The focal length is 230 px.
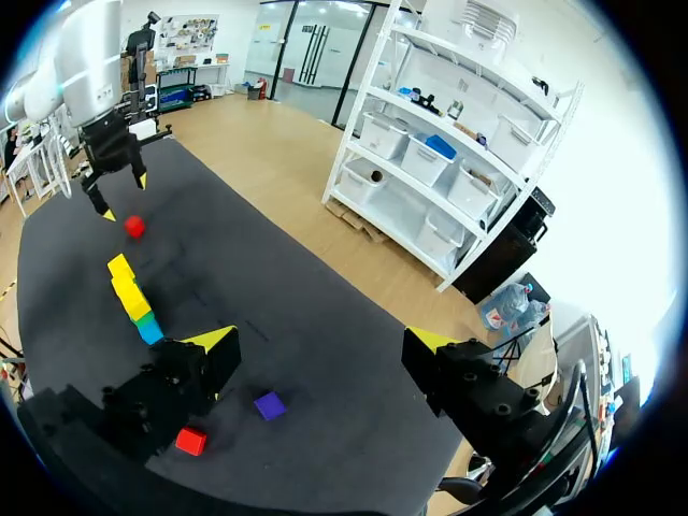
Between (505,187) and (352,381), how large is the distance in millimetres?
1642

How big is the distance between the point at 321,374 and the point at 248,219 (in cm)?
33.2

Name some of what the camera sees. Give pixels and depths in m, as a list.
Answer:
- purple cube (270, 404): 0.223 m

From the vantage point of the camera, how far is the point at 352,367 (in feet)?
1.038

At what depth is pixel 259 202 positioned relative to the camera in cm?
157.7

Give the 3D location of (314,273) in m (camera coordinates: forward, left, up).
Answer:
(0.414, 0.028, -0.042)

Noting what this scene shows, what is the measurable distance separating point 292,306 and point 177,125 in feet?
9.673

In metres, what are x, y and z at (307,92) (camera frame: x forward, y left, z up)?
(2.974, 0.346, 2.515)

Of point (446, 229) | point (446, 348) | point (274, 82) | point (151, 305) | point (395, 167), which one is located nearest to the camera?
point (446, 348)

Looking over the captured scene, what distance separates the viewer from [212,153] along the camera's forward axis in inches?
71.53

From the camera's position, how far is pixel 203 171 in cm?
52.0

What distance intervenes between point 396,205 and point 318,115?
232.2cm

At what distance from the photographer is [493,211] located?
1259 mm

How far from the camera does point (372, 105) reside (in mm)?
1677

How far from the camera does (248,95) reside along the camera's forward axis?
2974 mm

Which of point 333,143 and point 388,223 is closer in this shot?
point 388,223

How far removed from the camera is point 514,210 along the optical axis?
3.032 feet

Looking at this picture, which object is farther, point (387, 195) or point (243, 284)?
point (387, 195)
